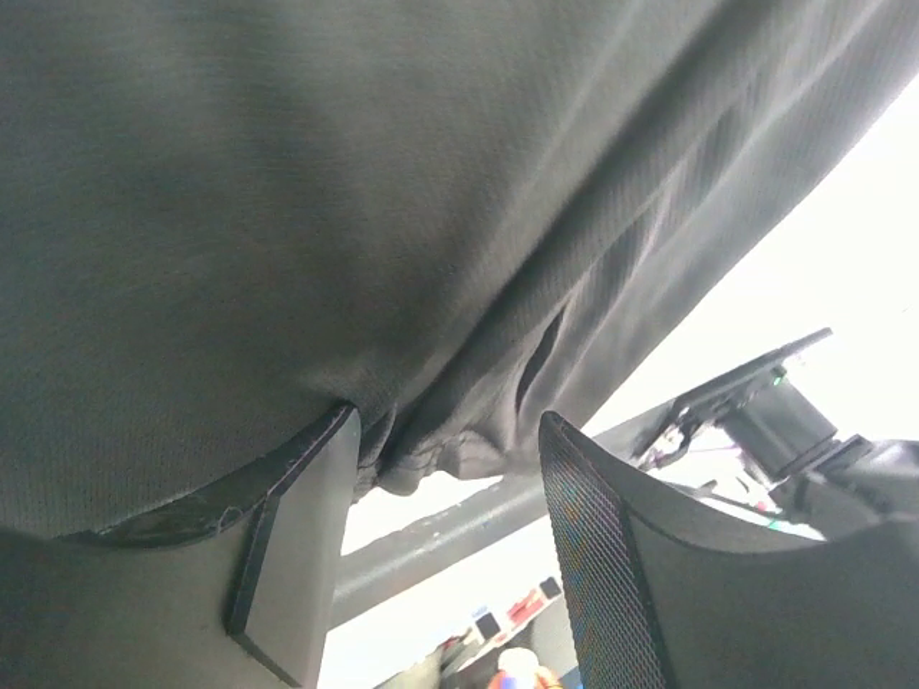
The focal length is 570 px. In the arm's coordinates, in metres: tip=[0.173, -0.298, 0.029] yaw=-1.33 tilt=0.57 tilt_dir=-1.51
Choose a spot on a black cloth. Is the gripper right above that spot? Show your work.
Black cloth: at (438, 216)
Where the gripper would land: (420, 385)
Gap right in the image ≈ 0.007 m
Gap up in the image ≈ 0.057 m
Image right, in the arm's axes = (cos(yaw), sin(yaw)) = (cos(-1.33), sin(-1.33)) = (0.238, -0.971)
Image up, in the arm's axes = (-sin(yaw), cos(yaw)) = (0.971, 0.238)
Move = gap right × image right + gap up × image up = 0.007 × (0.238, -0.971) + 0.057 × (0.971, 0.238) = (0.057, 0.007) m
Goal = tip + move = (0.173, -0.298) + (0.057, 0.007) = (0.230, -0.291) m
Length of the move = √(0.057² + 0.007²) = 0.057 m
Lined up (within 0.02 m)? 0.057 ≥ 0.02, so no
